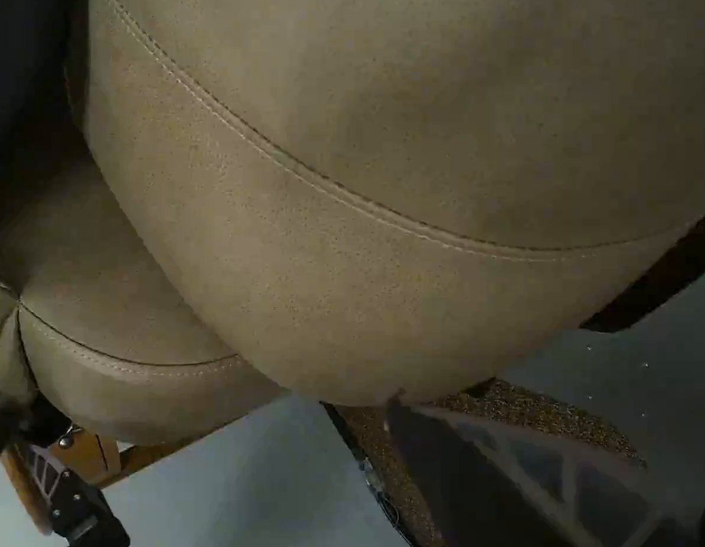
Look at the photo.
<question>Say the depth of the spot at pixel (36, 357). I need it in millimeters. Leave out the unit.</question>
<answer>333</answer>
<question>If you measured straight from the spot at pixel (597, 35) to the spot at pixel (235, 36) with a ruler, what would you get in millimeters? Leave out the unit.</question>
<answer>105</answer>
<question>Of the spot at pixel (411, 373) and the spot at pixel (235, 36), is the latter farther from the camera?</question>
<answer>no</answer>
